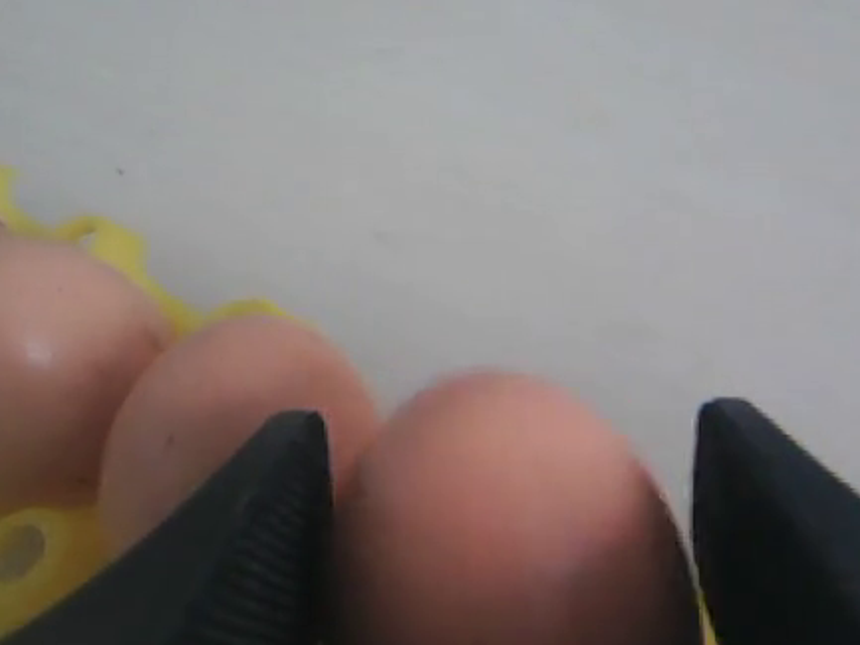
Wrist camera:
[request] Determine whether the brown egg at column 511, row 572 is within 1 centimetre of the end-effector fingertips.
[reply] No.
